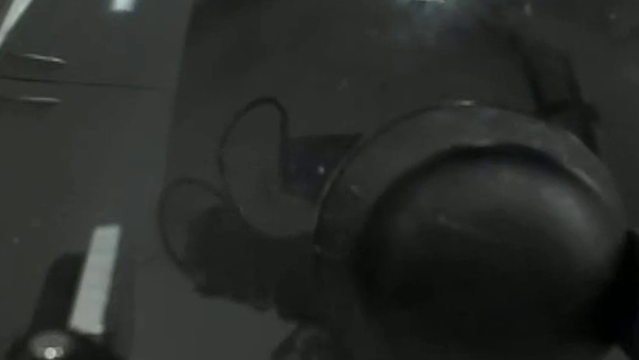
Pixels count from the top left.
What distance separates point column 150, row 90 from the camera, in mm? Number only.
190
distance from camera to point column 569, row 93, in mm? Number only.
191
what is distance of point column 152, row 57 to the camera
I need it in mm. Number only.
191
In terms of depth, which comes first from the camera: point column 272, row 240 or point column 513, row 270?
point column 513, row 270
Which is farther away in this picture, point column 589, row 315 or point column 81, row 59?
point column 81, row 59
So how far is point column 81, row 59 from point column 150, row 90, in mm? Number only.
18
